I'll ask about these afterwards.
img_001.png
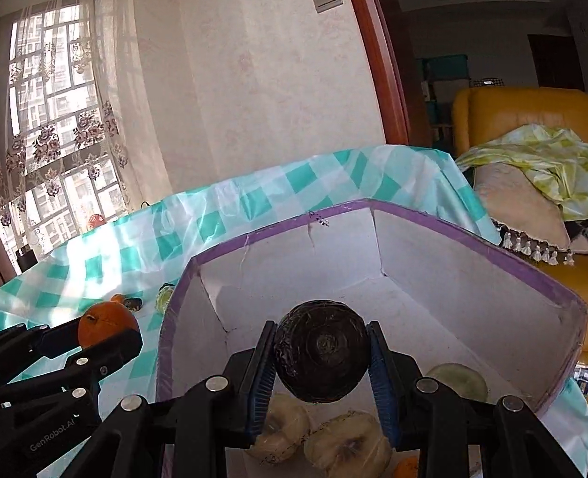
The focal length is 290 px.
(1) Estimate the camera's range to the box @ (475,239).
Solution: 20.3 centimetres
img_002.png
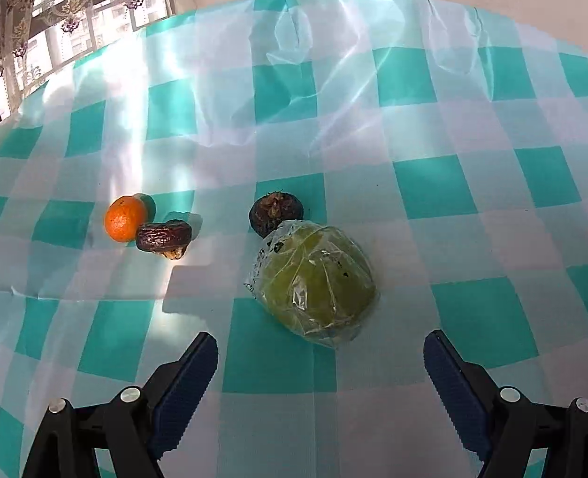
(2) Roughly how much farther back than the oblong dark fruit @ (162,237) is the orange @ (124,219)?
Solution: 2.8 centimetres
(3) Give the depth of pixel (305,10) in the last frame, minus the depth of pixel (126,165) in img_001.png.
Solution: -100.9 centimetres
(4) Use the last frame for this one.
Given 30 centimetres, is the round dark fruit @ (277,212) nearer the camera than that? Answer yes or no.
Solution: yes
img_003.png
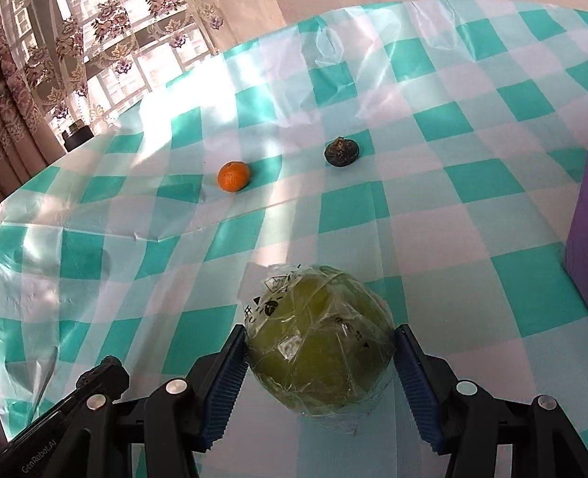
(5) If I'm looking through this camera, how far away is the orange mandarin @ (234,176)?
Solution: 33.2 centimetres
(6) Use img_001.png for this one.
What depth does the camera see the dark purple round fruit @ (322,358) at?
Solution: 9.7 centimetres
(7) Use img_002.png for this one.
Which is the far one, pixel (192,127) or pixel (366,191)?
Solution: pixel (192,127)
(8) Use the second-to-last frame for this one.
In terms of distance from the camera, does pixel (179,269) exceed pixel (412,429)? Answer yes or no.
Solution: yes
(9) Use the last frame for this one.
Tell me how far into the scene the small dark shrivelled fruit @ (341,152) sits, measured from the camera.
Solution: 28.0 centimetres
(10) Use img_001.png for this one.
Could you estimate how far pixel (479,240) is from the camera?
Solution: 19.8 centimetres
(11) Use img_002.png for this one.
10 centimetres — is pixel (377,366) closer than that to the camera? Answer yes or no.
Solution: no
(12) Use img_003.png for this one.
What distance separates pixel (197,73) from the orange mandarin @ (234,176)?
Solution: 19.5 centimetres
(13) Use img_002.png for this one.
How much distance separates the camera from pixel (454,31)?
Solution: 18.7 centimetres
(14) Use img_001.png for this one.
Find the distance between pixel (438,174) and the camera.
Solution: 29.8 centimetres
